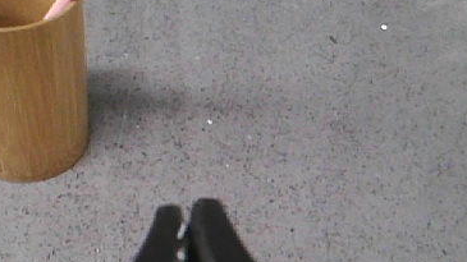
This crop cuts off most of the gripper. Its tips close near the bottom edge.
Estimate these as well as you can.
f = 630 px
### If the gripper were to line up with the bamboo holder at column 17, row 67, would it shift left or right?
Left.

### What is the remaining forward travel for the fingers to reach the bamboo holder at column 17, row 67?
22.5 cm.

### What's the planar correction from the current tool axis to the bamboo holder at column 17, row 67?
Left 9.8 cm and down 4.4 cm.

